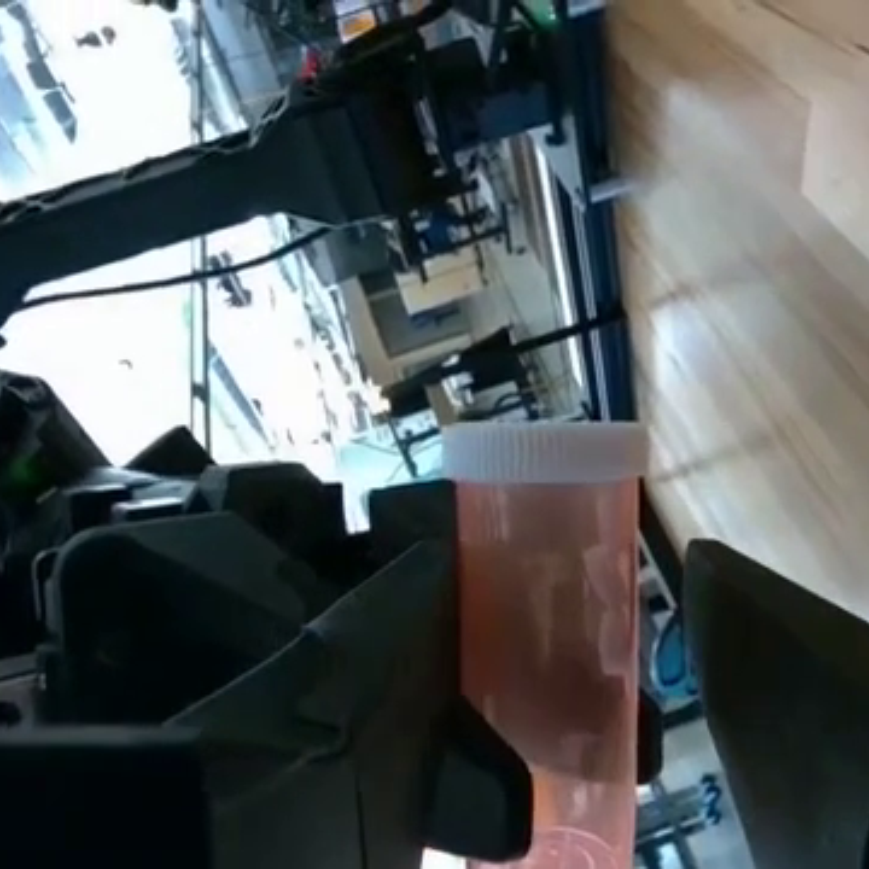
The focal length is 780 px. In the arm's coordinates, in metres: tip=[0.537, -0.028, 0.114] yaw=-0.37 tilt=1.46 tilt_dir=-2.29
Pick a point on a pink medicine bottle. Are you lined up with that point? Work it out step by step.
Pink medicine bottle: at (546, 631)
Where the gripper would land if lowered straight down: right of the picture
Gap right in the picture ≈ 0.003 m
Gap up in the picture ≈ 0.011 m
Picture right, in the arm's axes = (cos(yaw), sin(yaw)) = (cos(-0.37), sin(-0.37)) = (0.932, -0.362)
Picture up, in the arm's axes = (-sin(yaw), cos(yaw)) = (0.362, 0.932)
Move = gap right · picture right + gap up · picture up = 0.003 · (0.932, -0.362) + 0.011 · (0.362, 0.932) = (0.007, 0.009) m
Target = tip + move = (0.537, -0.028) + (0.007, 0.009) = (0.544, -0.019) m
Length of the move = √(0.007² + 0.009²) = 0.011 m
Lined up (within 0.02 m)? 0.011 < 0.02, so yes
